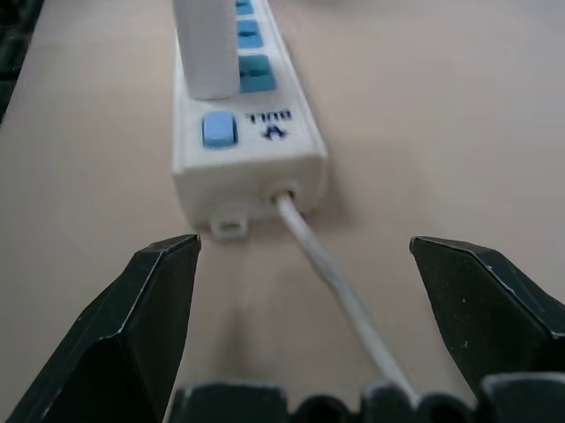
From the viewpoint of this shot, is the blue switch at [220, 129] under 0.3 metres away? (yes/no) Yes.
